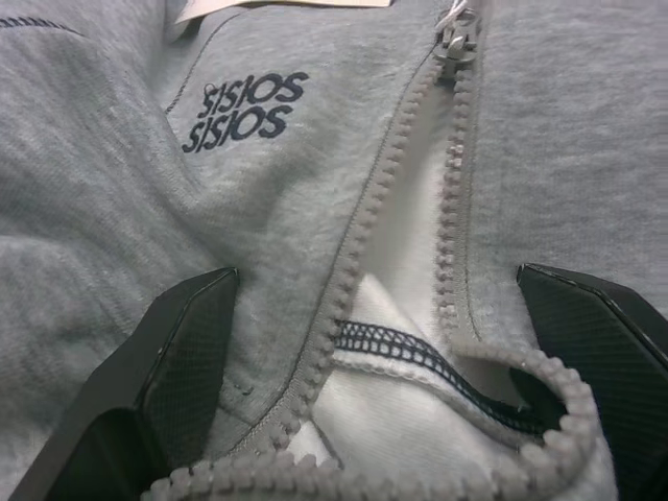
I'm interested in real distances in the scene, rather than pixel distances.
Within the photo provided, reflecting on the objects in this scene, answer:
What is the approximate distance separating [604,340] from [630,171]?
45 mm

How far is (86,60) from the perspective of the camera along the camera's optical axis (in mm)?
97

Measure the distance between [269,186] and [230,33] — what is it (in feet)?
0.236

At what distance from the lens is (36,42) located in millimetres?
90

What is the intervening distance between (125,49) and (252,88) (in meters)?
0.050

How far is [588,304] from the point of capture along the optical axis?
0.075 metres

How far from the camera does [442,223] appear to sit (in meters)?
0.103

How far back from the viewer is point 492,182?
100 millimetres

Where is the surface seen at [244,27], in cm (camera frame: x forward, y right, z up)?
(13.5, -3.0, 7.5)

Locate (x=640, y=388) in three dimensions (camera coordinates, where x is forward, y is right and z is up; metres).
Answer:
(0.063, 0.048, -0.021)

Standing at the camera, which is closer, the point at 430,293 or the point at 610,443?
the point at 610,443

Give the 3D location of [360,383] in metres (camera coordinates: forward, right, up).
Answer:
(0.083, 0.005, -0.026)

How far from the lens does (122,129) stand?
0.097 m

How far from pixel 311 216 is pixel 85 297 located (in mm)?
50

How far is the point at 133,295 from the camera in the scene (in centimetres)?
9.1

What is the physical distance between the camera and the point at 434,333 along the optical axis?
0.091m

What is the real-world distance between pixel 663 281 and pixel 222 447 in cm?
9.9

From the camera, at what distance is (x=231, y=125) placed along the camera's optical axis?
0.106 meters

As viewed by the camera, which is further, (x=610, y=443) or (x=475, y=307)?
(x=475, y=307)

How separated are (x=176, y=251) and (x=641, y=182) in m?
0.108
